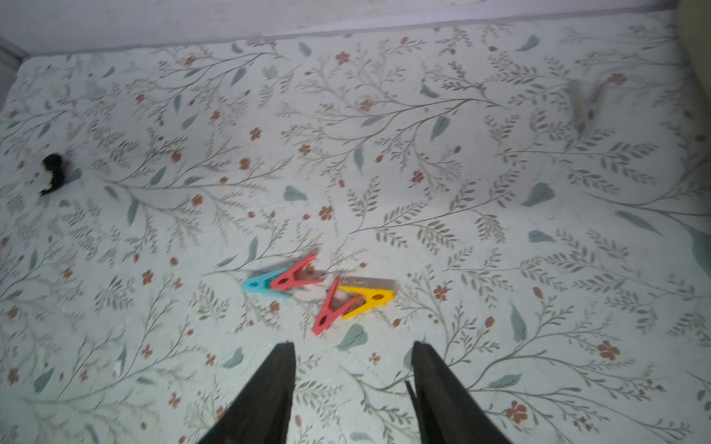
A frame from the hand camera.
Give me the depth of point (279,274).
26.6cm
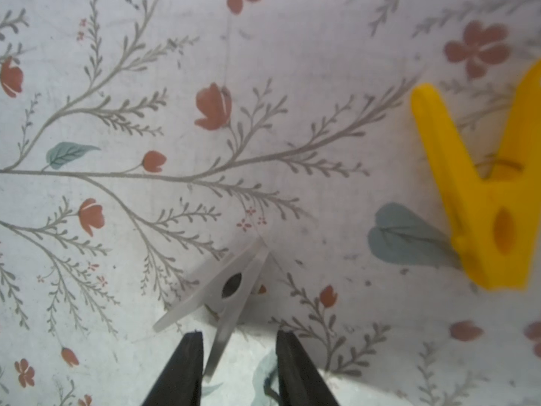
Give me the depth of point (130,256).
10.6cm
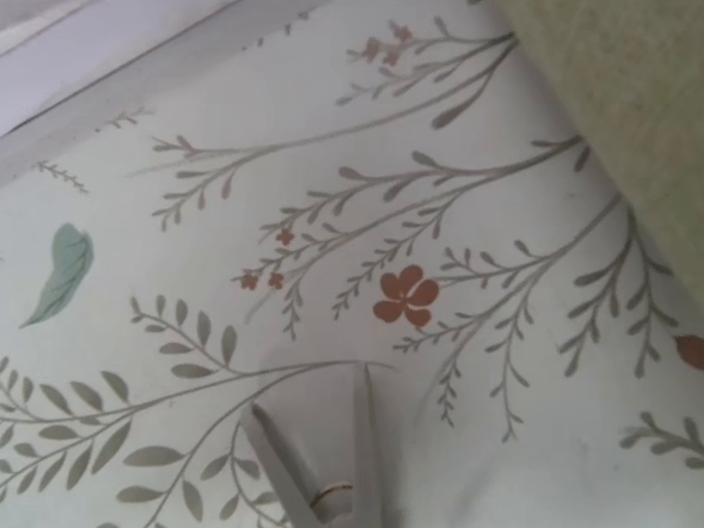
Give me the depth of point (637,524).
11.2cm
